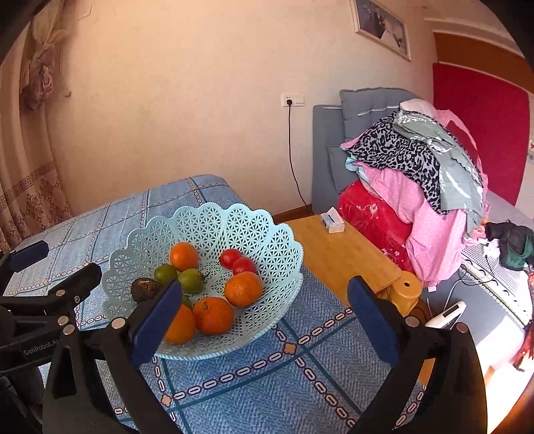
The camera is 0.19 m above the table.
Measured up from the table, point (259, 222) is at 0.04 m.
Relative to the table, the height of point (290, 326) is 0.00 m.
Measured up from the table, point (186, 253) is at 0.03 m.
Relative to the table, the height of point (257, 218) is 0.04 m.
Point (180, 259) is 0.03 m above the table.
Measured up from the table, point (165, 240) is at 0.03 m.
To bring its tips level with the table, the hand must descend 0.09 m.
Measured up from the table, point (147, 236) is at 0.04 m.
